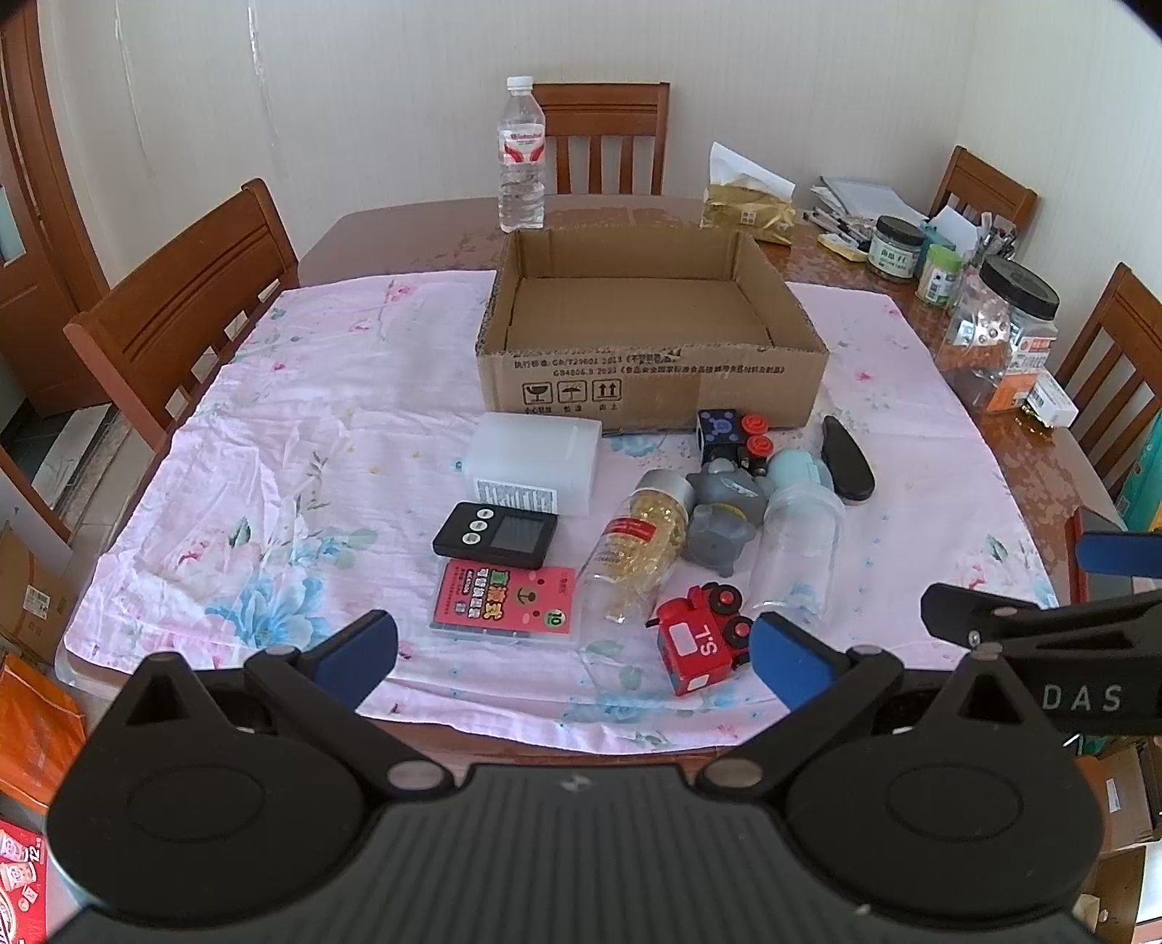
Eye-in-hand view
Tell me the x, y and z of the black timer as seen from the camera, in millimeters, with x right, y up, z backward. (-47, -30, -328)
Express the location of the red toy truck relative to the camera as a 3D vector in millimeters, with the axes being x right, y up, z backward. (67, -78, -270)
